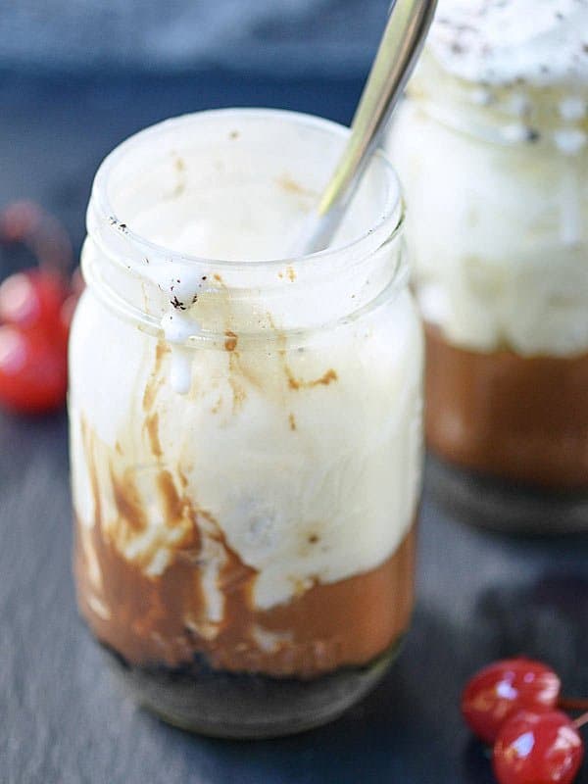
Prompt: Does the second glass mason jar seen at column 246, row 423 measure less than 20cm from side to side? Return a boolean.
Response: True

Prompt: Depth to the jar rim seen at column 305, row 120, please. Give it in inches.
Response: I'd estimate 19.2in.

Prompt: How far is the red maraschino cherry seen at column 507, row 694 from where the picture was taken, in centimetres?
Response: Roughly 49.6cm from the viewpoint.

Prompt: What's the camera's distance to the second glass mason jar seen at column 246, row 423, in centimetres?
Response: The camera is 45.5cm from the second glass mason jar seen at column 246, row 423.

